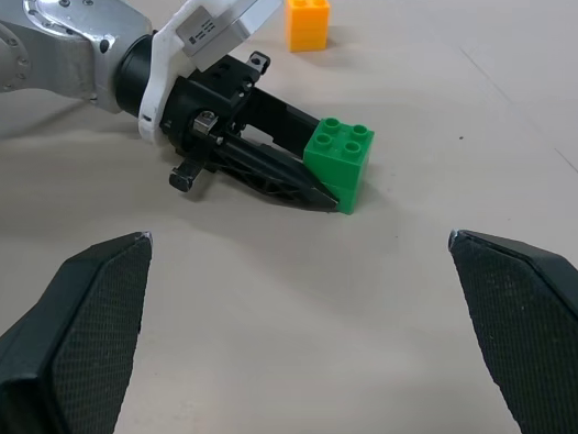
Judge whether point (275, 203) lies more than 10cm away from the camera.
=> Yes
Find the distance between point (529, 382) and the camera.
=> 8cm.
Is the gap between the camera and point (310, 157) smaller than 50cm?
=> Yes
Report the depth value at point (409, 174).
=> Point (409, 174) sits about 26cm away.
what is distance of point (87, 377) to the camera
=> Its depth is about 7cm.
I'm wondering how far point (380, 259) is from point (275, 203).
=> Roughly 6cm in a straight line.
